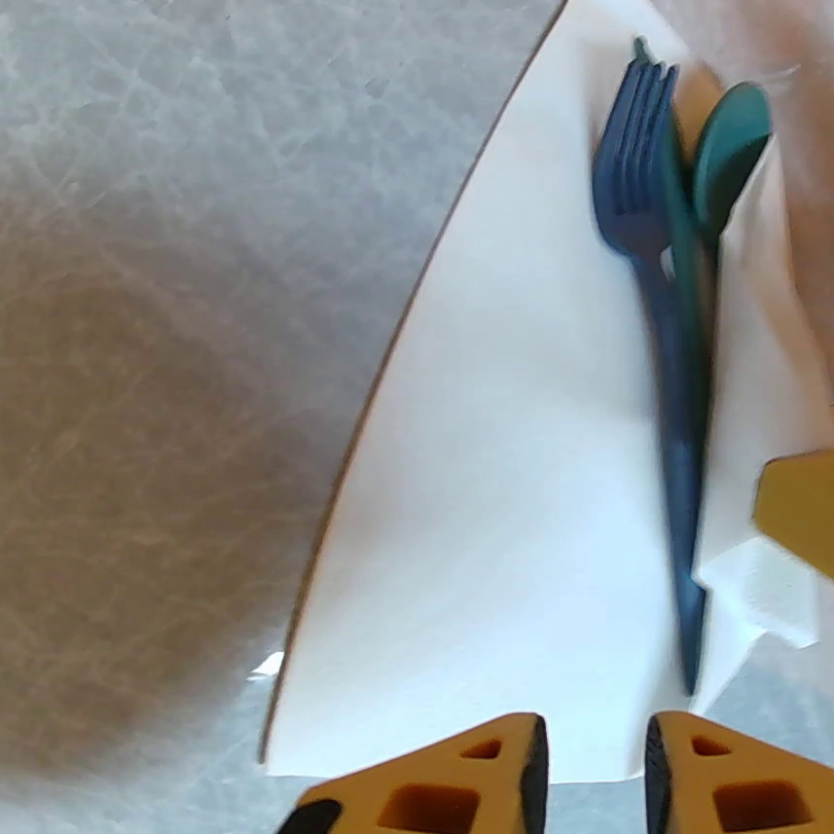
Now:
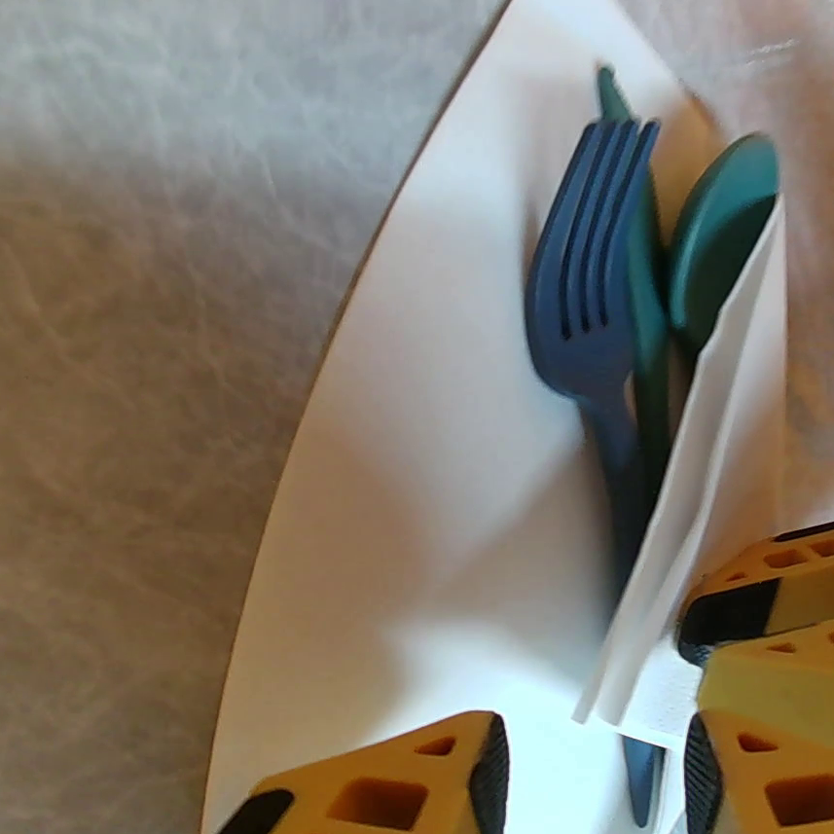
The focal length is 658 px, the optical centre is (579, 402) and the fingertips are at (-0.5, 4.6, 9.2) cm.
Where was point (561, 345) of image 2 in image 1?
[617, 218]
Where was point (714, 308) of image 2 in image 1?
[727, 207]
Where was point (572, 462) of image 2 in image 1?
[628, 310]
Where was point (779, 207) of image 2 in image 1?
[773, 142]
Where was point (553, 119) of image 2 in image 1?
[605, 68]
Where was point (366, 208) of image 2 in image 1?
[482, 110]
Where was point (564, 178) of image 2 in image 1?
[615, 100]
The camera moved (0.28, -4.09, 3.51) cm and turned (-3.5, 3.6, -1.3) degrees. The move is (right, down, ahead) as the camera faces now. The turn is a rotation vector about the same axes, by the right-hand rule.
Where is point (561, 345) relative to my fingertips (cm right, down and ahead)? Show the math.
Match in image 1: (617, 218)
Lens distortion: small
With the camera's turn undone = (617, 218) rotated by (3.5, -3.6, 1.3) degrees = (581, 175)
Parallax in y = 175 - 345 = -170 px
Pixels from centre = 175 - 402 = -227 px
Depth = (focal length * move down - pixels from centre * move ahead) / parallax = (658 * (-4.09) - (-227) * 3.51) / (-170) = (-2691.22 - (-796.77)) / (-170) = -1894.45 / (-170) = 11.1 cm
Right of the camera = (x - centre x) * depth / focal length = (561 - 579) * 11.1 / 658 = -0.3 cm
Down from the camera = (y - centre y) * depth / focal length = (345 - 402) * 11.1 / 658 = -1.0 cm
Offset = (right, down, depth) - fingertips = (-0.3, -1.0, 11.1) - (-0.5, 4.6, 9.2) = (0.2, -5.6, 1.9) cm
Is that point where the fingertips would close? no
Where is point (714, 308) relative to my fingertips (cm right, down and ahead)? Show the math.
Match in image 1: (727, 207)
Lens distortion: small
With the camera's turn undone = (727, 207) rotated by (3.5, -3.6, 1.3) degrees = (691, 168)
Parallax in y = 168 - 308 = -140 px
Pixels from centre = 168 - 402 = -234 px
Depth = (focal length * move down - pixels from centre * move ahead) / parallax = (658 * (-4.09) - (-234) * 3.51) / (-140) = (-2691.22 - (-821.34)) / (-140) = -1869.88 / (-140) = 13.4 cm
Right of the camera = (x - centre x) * depth / focal length = (714 - 579) * 13.4 / 658 = 2.7 cm
Down from the camera = (y - centre y) * depth / focal length = (308 - 402) * 13.4 / 658 = -1.9 cm
Offset = (right, down, depth) - fingertips = (2.7, -1.9, 13.4) - (-0.5, 4.6, 9.2) = (3.2, -6.5, 4.2) cm
Is that point where the fingertips would close? no
